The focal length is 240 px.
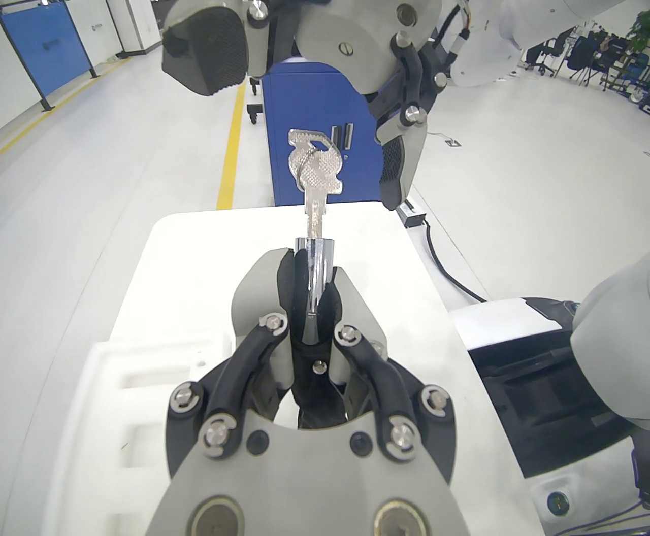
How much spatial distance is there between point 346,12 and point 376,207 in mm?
539

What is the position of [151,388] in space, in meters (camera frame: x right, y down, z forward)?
(-0.222, 0.162, 0.328)

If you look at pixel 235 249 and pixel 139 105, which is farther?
pixel 139 105

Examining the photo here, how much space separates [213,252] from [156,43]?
6.555m

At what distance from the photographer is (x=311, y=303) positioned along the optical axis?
10.8 centimetres

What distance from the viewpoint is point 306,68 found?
0.815 meters

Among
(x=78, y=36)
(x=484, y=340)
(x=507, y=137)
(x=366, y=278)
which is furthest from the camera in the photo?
(x=78, y=36)

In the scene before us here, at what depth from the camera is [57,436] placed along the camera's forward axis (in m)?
0.781

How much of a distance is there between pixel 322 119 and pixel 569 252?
1.679 m

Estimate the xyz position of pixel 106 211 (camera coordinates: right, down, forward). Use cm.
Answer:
(-131.8, -39.4, 150.8)

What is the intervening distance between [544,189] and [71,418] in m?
2.735

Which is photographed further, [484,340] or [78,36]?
[78,36]

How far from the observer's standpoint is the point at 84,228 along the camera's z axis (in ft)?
4.632

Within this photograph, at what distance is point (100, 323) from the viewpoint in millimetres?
1045

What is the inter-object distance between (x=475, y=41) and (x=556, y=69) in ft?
21.422

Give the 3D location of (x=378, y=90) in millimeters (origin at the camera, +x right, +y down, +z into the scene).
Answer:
(41, -109, 141)

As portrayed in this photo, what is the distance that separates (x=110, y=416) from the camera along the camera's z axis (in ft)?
0.987

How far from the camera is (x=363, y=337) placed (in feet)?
0.282

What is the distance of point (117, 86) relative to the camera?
309.4 centimetres

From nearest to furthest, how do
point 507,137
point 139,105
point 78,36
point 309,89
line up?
1. point 309,89
2. point 507,137
3. point 139,105
4. point 78,36

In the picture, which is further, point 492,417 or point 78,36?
point 78,36

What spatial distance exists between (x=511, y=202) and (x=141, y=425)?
7.414 feet

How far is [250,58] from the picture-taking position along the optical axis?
0.400 ft
